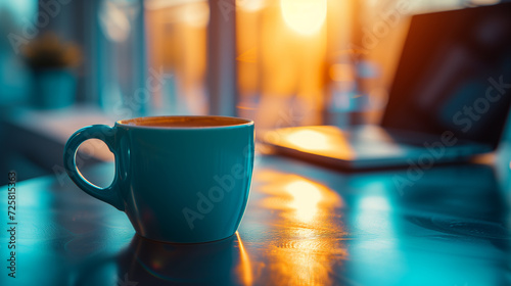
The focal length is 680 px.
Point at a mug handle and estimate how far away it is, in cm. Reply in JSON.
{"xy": [78, 176], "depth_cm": 42.0}
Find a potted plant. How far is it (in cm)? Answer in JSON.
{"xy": [52, 70], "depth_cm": 207.6}
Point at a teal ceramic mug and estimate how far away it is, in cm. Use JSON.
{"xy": [175, 174], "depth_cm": 40.1}
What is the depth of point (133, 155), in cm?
40.9
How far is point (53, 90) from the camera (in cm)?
210.2
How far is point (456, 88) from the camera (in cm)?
75.5
